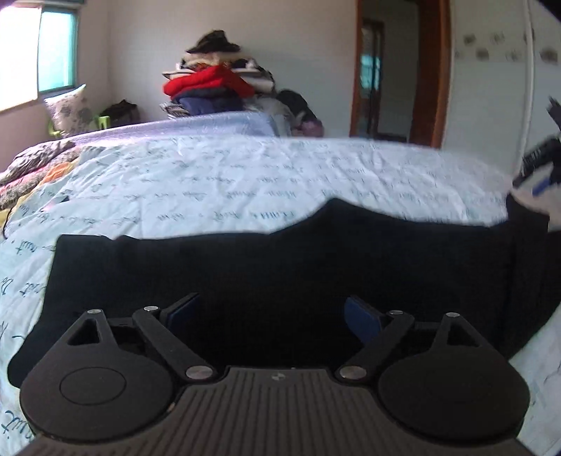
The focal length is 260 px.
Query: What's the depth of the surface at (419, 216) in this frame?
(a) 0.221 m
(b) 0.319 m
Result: b
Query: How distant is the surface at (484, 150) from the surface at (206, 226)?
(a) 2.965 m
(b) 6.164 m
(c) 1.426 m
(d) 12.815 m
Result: c
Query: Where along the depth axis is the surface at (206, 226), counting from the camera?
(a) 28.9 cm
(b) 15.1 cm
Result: a
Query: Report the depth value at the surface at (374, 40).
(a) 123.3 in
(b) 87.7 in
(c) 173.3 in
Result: a
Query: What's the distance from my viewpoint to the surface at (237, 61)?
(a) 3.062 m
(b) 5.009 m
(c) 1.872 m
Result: c
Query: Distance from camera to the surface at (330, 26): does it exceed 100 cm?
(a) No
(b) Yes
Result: b
